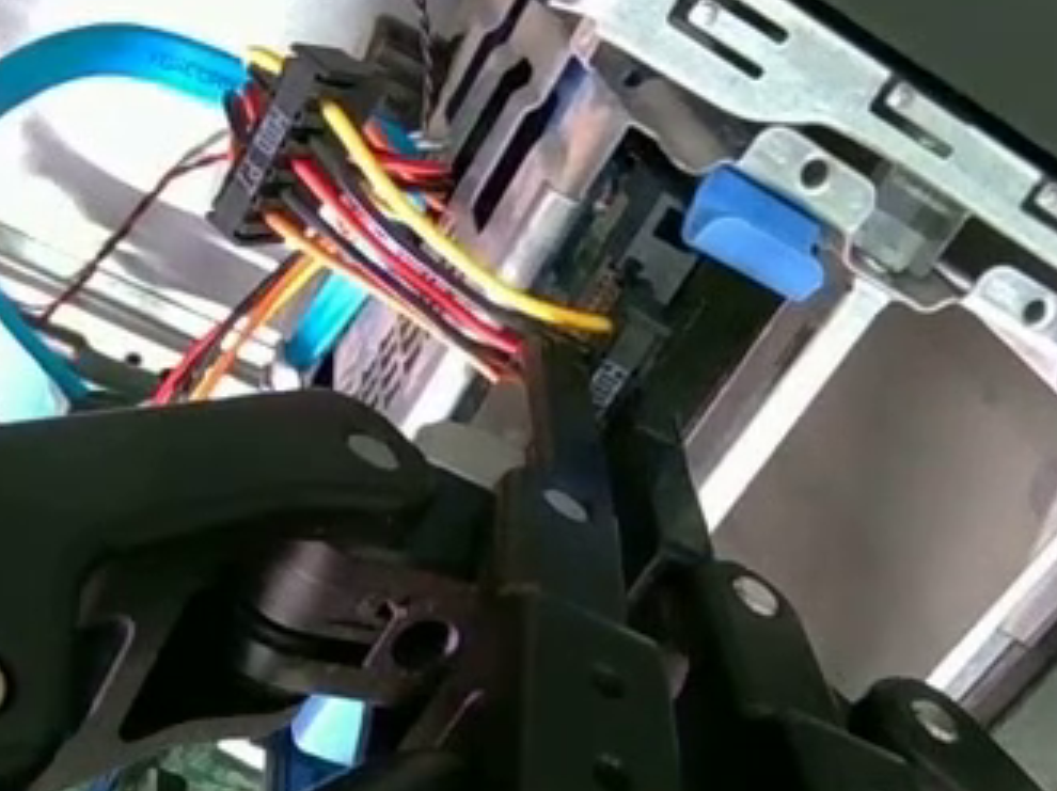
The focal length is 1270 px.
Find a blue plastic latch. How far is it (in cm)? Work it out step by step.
Position in the image: (741, 228)
Opposite edges: (694, 200), (822, 268)
Apparent size = √((822 − 694)² + (268 − 200)²) = 145 px
Actual size ≈ 1.7 cm
Distance from the camera = focal length × actual size / apparent size = 1270 × 1.7 / 145 = 14.9 cm
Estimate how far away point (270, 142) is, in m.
0.147
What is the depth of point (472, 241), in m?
0.187
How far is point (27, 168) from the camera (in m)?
0.296
